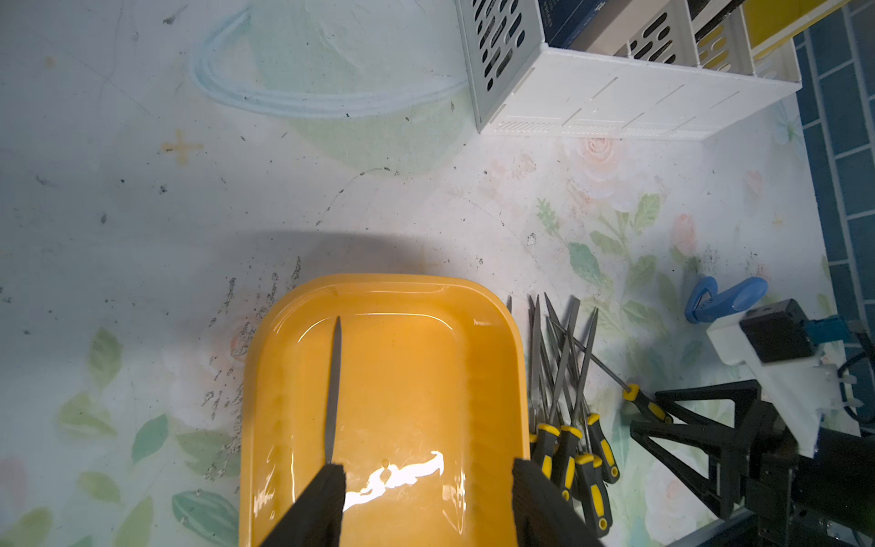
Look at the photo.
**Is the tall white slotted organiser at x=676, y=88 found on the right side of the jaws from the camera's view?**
yes

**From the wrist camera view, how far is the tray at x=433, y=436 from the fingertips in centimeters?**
16.0

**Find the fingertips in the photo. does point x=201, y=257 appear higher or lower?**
higher

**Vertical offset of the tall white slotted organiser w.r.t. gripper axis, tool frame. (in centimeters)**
11.7 up

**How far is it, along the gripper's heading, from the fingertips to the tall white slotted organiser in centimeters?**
25.7

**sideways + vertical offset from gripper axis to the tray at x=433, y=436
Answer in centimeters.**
0.4 right; 11.8 down

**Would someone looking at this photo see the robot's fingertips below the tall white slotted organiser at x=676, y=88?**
yes

